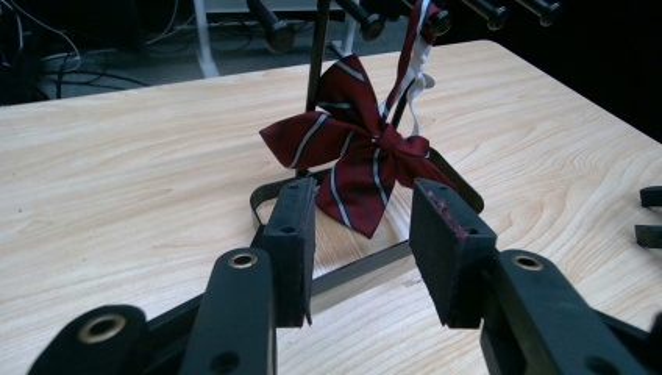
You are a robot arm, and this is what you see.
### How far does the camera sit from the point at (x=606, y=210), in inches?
Roughly 14.6 inches from the viewpoint.

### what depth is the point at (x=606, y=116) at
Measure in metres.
That's 0.510 metres.

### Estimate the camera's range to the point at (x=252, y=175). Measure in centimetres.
Around 33.8 centimetres.

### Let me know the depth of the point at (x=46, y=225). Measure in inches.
It's roughly 10.7 inches from the lens.

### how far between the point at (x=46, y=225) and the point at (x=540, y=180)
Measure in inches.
roughly 19.3 inches

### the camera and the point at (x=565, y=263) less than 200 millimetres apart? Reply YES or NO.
NO

